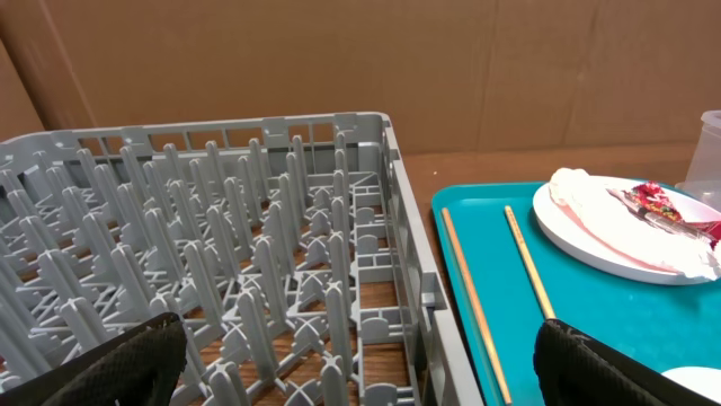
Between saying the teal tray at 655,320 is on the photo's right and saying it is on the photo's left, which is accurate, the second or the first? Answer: the first
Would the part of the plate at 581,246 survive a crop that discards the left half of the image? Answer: yes
